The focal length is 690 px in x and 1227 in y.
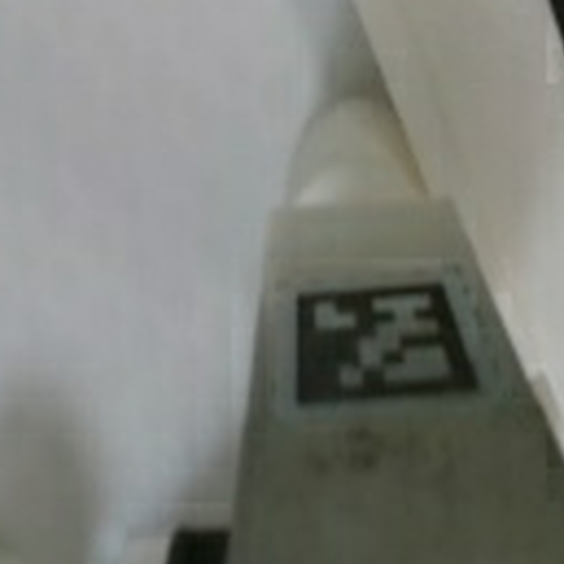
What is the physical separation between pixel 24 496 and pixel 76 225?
0.147 ft

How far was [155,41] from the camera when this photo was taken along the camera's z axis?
0.489ft

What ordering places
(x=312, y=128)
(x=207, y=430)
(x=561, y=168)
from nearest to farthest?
(x=561, y=168), (x=312, y=128), (x=207, y=430)

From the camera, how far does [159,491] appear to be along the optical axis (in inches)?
6.88

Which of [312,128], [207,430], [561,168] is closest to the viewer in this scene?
[561,168]

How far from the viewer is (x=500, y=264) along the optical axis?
0.12m

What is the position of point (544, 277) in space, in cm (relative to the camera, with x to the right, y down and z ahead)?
(4.8, 0.0, 12.4)

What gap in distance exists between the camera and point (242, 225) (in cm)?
15.6

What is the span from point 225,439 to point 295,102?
1.98 inches

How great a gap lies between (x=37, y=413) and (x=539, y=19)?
0.13 metres

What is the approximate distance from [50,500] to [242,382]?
0.173 ft

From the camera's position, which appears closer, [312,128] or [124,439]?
[312,128]

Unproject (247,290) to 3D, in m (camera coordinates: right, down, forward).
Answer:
(-0.008, 0.001, 0.159)

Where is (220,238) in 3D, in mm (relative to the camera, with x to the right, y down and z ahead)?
(-14, -6, 157)

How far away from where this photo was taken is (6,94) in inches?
6.16

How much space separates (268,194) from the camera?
153mm

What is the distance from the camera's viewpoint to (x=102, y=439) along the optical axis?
6.83 inches

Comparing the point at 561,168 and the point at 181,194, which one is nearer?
the point at 561,168

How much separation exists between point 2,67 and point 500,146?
106 mm

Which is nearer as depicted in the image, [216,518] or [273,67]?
[273,67]

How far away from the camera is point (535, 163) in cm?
11.9

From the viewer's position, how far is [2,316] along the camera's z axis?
6.67 inches

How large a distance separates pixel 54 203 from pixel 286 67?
5.6 centimetres
